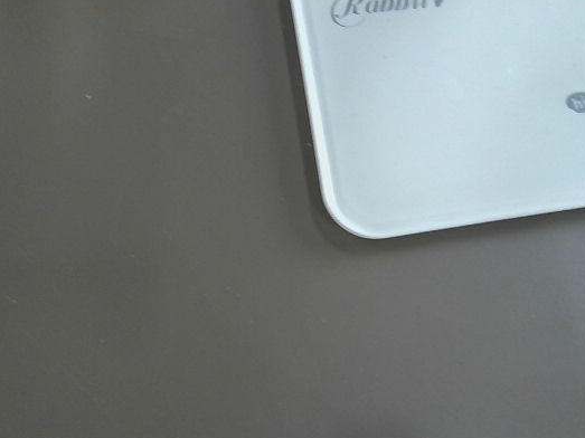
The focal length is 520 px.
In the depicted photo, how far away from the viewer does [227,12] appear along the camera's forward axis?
365 millimetres

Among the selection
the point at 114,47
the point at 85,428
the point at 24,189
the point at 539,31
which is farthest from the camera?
the point at 539,31

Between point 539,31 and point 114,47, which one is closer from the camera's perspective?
point 114,47

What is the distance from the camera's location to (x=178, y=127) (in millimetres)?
343

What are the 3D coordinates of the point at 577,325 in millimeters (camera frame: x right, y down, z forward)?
(187, 70, 335)

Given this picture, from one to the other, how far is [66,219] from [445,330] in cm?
24.6

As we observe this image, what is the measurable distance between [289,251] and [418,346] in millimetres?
101

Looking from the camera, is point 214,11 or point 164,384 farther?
point 214,11

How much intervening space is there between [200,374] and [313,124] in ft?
0.56

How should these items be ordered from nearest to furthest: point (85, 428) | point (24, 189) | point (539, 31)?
point (85, 428), point (24, 189), point (539, 31)

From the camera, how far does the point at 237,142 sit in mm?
344

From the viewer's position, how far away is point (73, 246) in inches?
12.57

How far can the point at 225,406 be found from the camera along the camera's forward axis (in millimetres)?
306

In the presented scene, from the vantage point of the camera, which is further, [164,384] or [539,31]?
[539,31]

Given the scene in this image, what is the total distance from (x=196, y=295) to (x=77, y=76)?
16.4cm

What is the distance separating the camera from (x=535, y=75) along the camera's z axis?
1.228ft

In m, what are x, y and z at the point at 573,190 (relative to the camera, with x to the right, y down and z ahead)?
(0.194, -0.020, 0.356)

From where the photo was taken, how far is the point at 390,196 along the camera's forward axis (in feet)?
1.12

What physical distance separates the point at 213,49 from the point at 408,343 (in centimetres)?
23.4

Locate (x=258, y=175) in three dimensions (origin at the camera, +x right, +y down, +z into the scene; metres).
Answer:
(-0.022, -0.028, 0.340)

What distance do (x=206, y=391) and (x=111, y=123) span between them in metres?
0.18

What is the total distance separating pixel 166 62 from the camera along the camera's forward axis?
35.2cm

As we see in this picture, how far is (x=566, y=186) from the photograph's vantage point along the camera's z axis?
14.01 inches
